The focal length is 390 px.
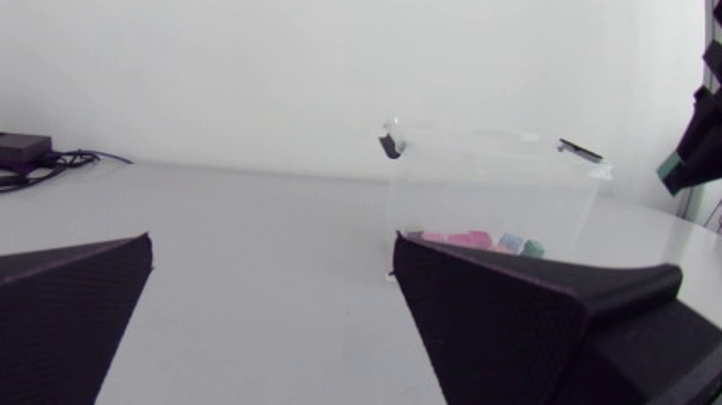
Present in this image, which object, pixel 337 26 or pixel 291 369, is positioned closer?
pixel 291 369

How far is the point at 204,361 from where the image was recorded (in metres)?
0.298

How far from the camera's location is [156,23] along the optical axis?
0.635 meters

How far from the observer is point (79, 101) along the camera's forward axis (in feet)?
2.155

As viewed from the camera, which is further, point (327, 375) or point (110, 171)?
point (110, 171)

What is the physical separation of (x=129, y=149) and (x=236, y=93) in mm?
275

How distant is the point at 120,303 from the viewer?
0.260 ft

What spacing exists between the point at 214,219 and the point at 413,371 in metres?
0.375

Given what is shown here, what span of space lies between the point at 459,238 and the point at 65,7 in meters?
0.868

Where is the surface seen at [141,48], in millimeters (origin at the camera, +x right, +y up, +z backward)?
(-439, 309, -647)

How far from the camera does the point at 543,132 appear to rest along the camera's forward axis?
894mm

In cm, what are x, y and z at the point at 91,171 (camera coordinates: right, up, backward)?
(-53.1, 4.7, -63.6)

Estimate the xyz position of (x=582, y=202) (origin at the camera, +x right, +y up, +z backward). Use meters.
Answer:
(0.276, -0.010, -0.424)

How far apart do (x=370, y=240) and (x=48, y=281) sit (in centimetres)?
53.1

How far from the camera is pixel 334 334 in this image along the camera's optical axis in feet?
1.212

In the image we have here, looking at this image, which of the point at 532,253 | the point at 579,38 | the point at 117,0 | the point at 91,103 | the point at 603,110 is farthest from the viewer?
the point at 603,110

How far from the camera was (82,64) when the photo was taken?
629mm

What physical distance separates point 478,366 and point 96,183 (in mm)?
719

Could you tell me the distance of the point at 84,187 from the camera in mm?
566

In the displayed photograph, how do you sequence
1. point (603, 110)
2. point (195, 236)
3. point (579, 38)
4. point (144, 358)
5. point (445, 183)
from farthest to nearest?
point (603, 110), point (579, 38), point (195, 236), point (445, 183), point (144, 358)

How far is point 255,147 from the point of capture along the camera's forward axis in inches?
30.50

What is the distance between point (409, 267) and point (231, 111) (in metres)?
0.716
